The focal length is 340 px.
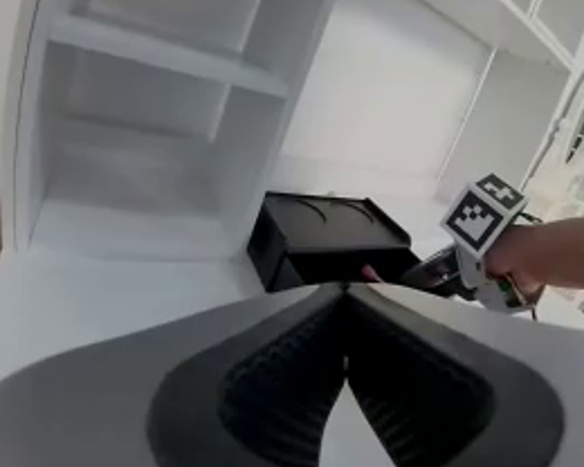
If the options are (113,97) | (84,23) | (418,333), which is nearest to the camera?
(418,333)

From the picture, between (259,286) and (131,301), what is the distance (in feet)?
0.527

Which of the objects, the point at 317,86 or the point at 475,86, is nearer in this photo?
the point at 317,86

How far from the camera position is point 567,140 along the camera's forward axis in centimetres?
117.1

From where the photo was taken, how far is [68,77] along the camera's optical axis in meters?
0.415

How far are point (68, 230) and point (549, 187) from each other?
66.39 inches

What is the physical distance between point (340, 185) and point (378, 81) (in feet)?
0.858

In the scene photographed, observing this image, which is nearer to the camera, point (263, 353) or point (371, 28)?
point (263, 353)

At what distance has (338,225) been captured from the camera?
537mm

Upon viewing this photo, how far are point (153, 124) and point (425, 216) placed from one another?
0.662 meters

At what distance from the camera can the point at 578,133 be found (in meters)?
1.426

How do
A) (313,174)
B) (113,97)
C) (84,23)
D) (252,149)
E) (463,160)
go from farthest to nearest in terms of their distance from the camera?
(463,160)
(313,174)
(113,97)
(252,149)
(84,23)

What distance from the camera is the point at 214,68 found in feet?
1.051

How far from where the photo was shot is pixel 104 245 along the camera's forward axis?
418 millimetres

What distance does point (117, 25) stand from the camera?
0.344 meters

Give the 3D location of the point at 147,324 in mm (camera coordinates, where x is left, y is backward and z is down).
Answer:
(152, -367, 100)

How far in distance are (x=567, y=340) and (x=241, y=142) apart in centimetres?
46.0

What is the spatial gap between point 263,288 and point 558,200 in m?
1.494

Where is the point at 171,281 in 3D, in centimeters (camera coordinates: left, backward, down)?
(14.6, -42.8, 6.2)

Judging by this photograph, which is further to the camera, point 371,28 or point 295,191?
point 295,191

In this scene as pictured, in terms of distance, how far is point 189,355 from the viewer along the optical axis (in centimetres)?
7.9

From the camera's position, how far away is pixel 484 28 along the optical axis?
0.584 m

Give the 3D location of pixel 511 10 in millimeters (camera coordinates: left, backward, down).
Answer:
(-365, -402, -353)
